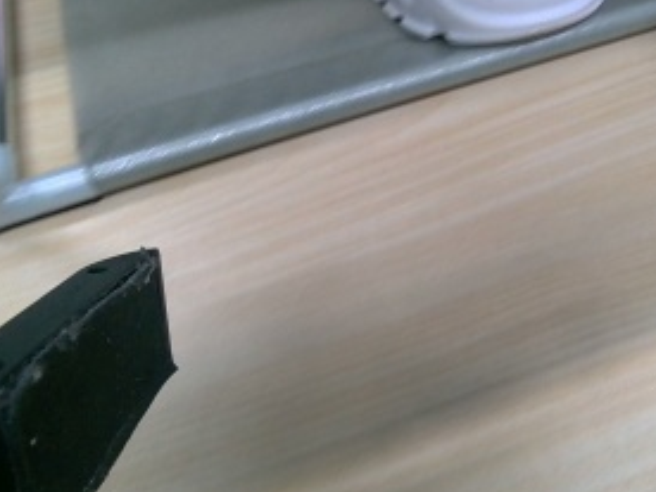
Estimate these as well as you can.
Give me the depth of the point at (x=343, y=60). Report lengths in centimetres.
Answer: 18.7 cm
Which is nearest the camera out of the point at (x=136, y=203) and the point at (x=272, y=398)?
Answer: the point at (x=272, y=398)
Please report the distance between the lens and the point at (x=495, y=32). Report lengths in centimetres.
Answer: 17.1 cm
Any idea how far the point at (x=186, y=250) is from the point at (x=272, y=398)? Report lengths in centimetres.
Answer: 5.3 cm
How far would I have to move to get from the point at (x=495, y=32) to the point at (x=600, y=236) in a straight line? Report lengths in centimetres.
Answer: 7.8 cm
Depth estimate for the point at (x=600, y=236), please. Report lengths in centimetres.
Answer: 15.0 cm
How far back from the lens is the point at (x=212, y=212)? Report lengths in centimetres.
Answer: 16.6 cm
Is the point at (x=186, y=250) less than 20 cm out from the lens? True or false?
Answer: true
